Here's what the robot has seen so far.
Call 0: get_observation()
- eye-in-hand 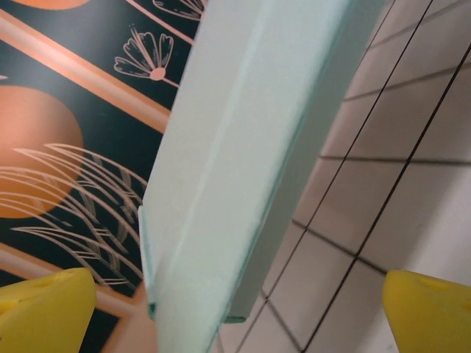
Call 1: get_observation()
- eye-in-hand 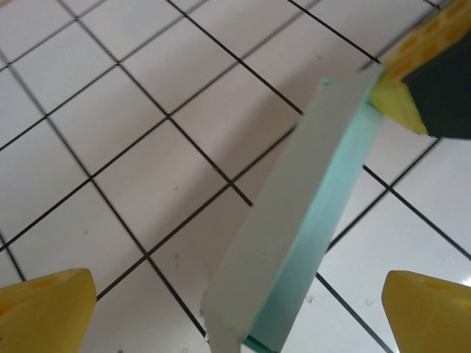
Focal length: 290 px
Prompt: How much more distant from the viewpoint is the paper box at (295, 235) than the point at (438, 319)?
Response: Close to 4.7 cm.

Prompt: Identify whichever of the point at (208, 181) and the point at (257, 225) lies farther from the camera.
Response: My answer is the point at (208, 181).

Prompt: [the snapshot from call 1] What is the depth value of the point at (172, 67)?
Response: The camera is 32.5 cm from the point at (172, 67).

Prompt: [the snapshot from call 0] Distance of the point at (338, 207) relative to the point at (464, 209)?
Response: 13.4 cm

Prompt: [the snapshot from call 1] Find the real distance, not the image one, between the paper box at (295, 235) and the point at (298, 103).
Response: The distance is about 20.5 cm.

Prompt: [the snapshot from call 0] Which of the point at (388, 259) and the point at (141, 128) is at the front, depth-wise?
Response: The point at (388, 259), it seems.

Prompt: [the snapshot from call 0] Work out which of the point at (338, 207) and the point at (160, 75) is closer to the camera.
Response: The point at (338, 207), by the look of it.

